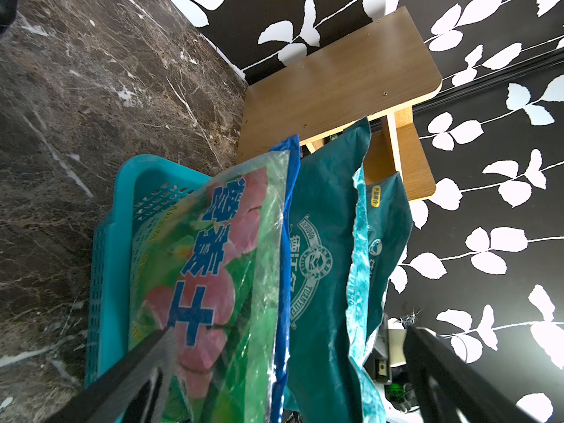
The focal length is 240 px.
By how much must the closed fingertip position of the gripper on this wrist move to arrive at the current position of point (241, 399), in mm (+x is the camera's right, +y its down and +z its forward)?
(-21, 25, 5)

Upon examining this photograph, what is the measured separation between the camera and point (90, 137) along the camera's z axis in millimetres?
270

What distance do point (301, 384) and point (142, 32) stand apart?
0.474 metres

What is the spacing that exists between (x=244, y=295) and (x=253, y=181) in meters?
0.057

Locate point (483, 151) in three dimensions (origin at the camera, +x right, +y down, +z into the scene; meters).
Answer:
(0.674, -0.189, 0.762)

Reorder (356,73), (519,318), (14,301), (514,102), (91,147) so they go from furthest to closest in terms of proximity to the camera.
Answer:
(514,102) → (519,318) → (356,73) → (91,147) → (14,301)

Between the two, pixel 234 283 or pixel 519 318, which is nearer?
pixel 234 283

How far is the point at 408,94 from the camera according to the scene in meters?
0.350

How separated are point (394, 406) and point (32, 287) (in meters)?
0.520

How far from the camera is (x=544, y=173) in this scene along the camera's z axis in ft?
2.241

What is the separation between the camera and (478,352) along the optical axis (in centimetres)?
70.8

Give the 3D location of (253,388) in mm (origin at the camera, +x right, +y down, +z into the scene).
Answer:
(-12, 70, 103)

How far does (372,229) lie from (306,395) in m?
0.172

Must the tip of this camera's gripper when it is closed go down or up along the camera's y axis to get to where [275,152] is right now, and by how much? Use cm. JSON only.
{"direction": "up", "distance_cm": 8.0}

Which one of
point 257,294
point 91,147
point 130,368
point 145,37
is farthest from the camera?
point 145,37

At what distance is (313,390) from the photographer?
5.34 inches

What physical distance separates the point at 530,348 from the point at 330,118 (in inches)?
33.21

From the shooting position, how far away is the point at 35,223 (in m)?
0.216

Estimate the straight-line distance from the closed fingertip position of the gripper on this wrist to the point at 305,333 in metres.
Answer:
0.055

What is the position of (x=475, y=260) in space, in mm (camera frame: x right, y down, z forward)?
(621, 146, 739)

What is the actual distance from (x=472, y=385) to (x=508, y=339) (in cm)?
91.9

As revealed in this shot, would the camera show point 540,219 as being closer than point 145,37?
No

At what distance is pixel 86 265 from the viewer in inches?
9.56

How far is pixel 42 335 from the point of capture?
0.678 ft

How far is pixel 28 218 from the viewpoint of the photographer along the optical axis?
0.213 meters

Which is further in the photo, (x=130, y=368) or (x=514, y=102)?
(x=514, y=102)

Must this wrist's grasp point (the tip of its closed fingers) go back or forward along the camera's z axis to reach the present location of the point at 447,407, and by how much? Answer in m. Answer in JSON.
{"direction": "back", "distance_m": 0.018}
